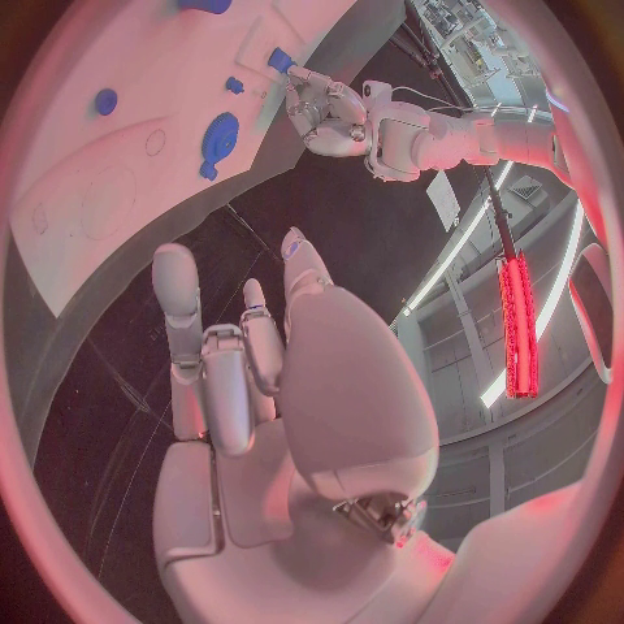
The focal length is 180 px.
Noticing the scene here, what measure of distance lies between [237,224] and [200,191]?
653 mm

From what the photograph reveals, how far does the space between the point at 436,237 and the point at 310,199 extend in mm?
914

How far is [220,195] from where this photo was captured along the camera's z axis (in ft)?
1.000

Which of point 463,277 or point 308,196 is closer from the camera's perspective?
point 308,196

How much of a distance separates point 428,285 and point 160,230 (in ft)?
9.273

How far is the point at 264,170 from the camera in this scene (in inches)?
17.09

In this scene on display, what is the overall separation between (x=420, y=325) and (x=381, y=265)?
2.012m

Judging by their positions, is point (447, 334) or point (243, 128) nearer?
point (243, 128)

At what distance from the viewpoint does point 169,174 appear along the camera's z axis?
0.475ft

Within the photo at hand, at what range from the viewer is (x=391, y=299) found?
1159 millimetres

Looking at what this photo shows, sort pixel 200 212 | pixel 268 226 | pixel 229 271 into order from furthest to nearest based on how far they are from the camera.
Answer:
pixel 268 226 → pixel 229 271 → pixel 200 212

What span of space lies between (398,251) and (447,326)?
212.0 cm

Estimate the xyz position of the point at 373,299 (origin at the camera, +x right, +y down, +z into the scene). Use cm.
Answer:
(46.6, -6.7, 115.3)

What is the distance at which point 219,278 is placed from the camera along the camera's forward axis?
0.740m

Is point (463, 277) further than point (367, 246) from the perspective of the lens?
Yes

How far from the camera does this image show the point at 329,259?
1044mm

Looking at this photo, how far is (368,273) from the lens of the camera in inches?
42.96

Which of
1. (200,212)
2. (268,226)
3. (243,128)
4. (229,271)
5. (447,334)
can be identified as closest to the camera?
(243,128)

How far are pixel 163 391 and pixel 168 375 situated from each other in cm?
6.2

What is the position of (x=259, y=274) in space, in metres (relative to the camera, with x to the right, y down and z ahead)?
(-0.237, -0.150, 0.863)

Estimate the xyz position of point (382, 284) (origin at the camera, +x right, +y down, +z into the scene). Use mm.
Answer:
(521, -151, 1119)

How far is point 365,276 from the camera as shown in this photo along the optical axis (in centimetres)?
109.6

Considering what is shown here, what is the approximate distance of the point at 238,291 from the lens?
789 millimetres
